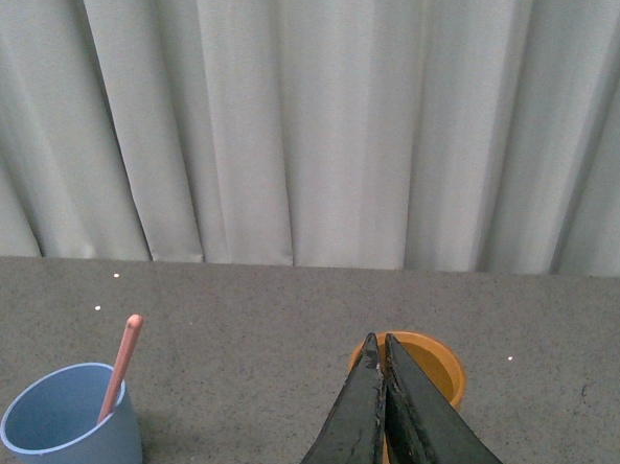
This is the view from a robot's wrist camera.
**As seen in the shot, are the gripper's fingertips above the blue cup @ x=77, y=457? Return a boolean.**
True.

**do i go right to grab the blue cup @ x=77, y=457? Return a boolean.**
False

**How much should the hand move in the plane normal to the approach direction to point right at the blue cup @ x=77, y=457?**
To center the blue cup @ x=77, y=457 on the tool axis, the gripper moves 18.1 cm left and 19.0 cm down.

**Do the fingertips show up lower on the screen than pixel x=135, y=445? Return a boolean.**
False.

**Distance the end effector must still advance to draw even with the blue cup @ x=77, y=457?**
To be level with the blue cup @ x=77, y=457, the gripper must still advance 9.4 cm.

